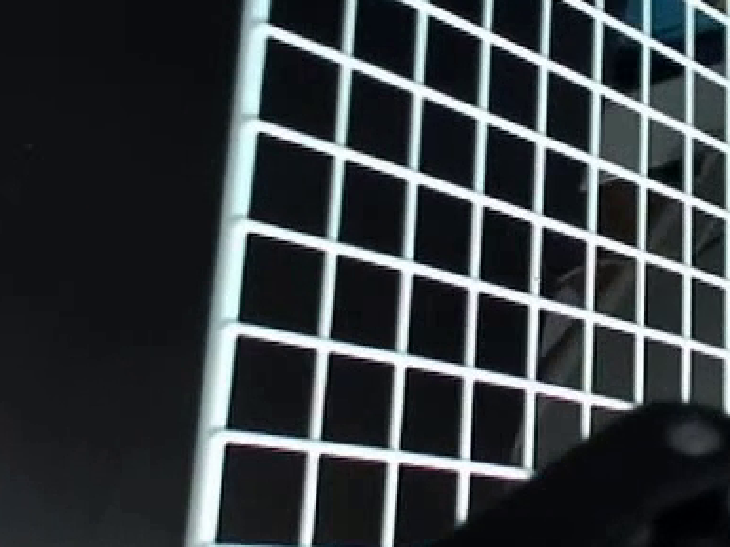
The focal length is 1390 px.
**Question:** Say which is nearer to the lens: pixel (139, 382) or pixel (468, 124).
**Answer:** pixel (139, 382)

**Question:** Which object, pixel (23, 120) or pixel (360, 234), has more distance to the camera?
**Answer:** pixel (360, 234)

**Question:** How far away does pixel (92, 175) sit from the point where this was shot (centimeters)?
**Answer:** about 56.8 cm

**Question:** Pick the farther one: pixel (457, 145) or pixel (175, 500).
**Answer:** pixel (457, 145)

**Question:** Distance of pixel (23, 120) relative to pixel (457, 145) (centimeters)?
**Answer:** about 22.9 cm

**Question:** Measure pixel (92, 175) to pixel (139, 382), straight line. Measure in centimeters.
**Answer:** about 8.2 cm

**Question:** Between pixel (360, 234) and pixel (468, 124), how far is it (centimeters)?
**Answer:** about 10.1 cm

